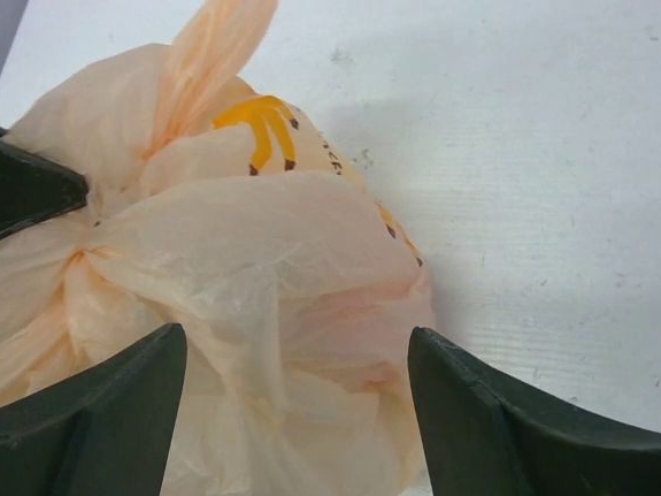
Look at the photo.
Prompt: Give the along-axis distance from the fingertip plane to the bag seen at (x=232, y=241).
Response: 4.1 centimetres

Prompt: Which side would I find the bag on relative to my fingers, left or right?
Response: left

